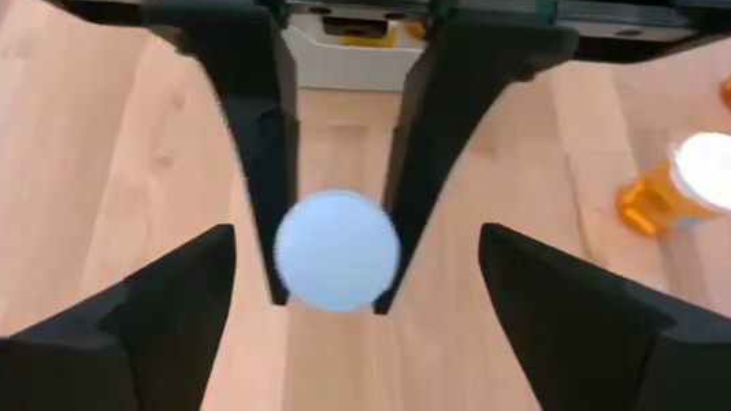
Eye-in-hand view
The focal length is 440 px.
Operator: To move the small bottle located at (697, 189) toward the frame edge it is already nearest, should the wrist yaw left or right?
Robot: left
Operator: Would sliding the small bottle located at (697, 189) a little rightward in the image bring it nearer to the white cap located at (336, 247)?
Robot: no
